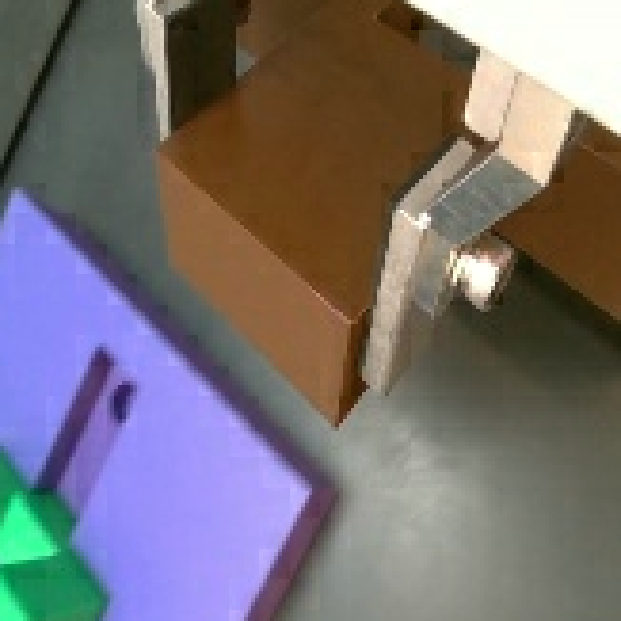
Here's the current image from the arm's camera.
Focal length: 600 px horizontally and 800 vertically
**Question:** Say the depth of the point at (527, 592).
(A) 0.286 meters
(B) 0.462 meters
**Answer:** (A) 0.286 meters

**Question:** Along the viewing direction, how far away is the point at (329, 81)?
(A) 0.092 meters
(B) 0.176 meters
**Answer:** (B) 0.176 meters

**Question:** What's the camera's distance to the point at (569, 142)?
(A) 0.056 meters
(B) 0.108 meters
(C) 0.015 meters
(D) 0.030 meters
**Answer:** (B) 0.108 meters

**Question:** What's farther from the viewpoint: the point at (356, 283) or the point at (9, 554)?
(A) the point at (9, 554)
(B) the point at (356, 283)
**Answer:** (A) the point at (9, 554)

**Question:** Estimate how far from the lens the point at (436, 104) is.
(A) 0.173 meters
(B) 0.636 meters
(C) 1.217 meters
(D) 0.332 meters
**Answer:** (A) 0.173 meters

